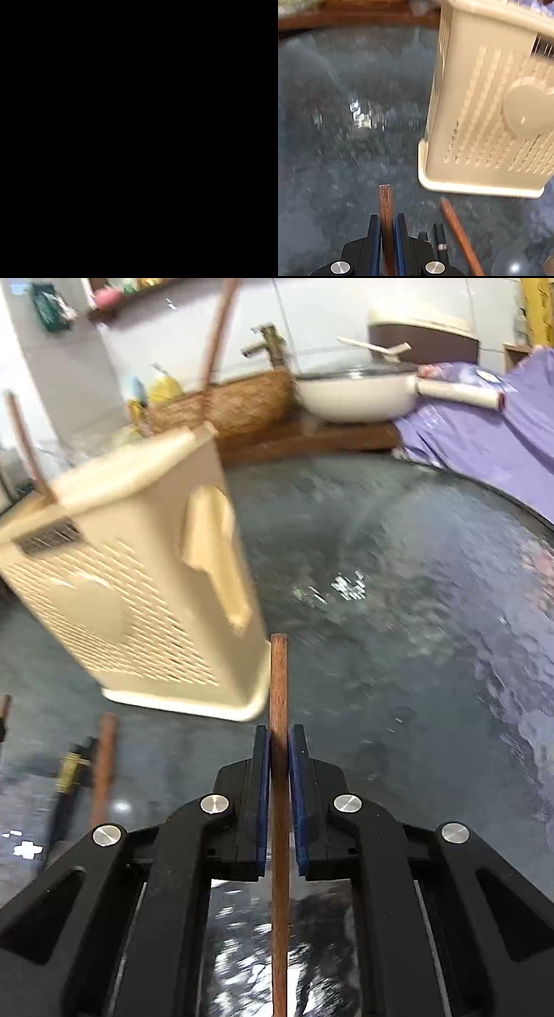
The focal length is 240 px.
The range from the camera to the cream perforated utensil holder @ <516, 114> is 16 cm.
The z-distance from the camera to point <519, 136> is 17 cm.
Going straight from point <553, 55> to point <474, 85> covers 5 cm.
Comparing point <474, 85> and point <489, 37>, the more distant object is point <474, 85>.
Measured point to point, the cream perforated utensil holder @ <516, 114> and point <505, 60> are 4 cm apart.
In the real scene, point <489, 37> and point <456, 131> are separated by 7 cm, point to point.
